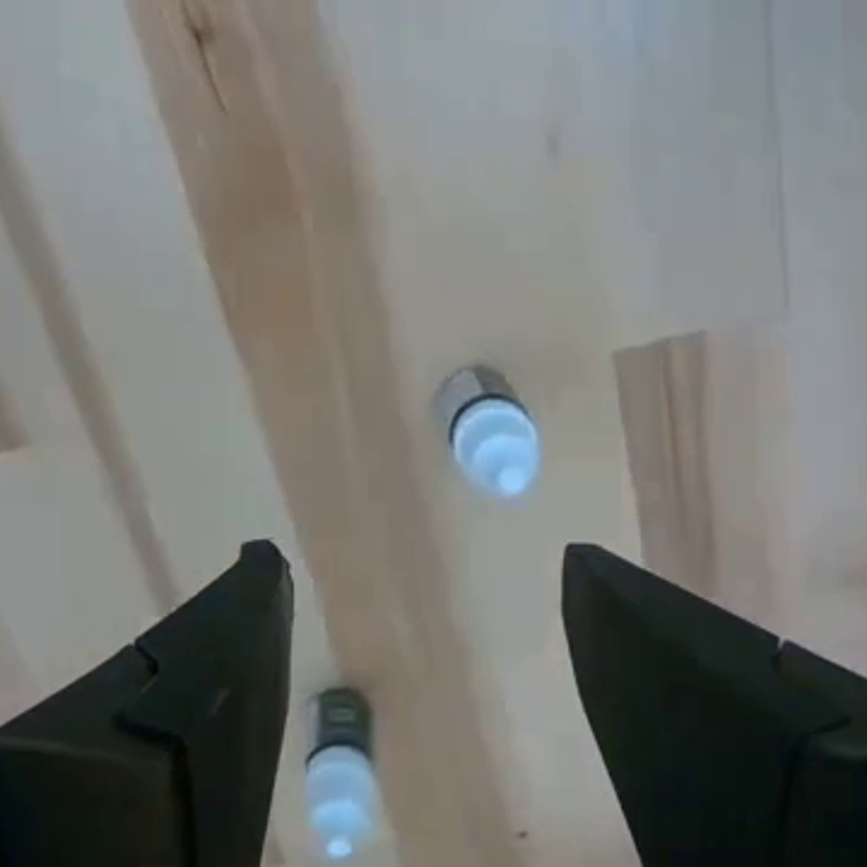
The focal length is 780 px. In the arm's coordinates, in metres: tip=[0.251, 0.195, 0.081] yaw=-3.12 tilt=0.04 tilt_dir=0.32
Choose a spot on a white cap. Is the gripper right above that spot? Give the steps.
White cap: at (492, 437)
Where the gripper would land: (414, 375)
Error right in the image ≈ 0.015 m
Error up in the image ≈ -0.001 m
Image right, in the arm's axes = (cos(yaw), sin(yaw)) = (cos(-3.12), sin(-3.12)) = (-1.000, -0.022)
Image up, in the arm's axes = (-sin(yaw), cos(yaw)) = (0.022, -1.000)
Move = error right · image right + error up · image up = 0.015 · (-1.000, -0.022) + (-0.001) · (0.022, -1.000) = (-0.015, 0.001) m
Goal = tip + move = (0.251, 0.195) + (-0.015, 0.001) = (0.236, 0.196) m
Length of the move = √((-0.015)² + 0.001²) = 0.015 m
Lined up (within 0.02 m)? 0.015 < 0.02, so yes
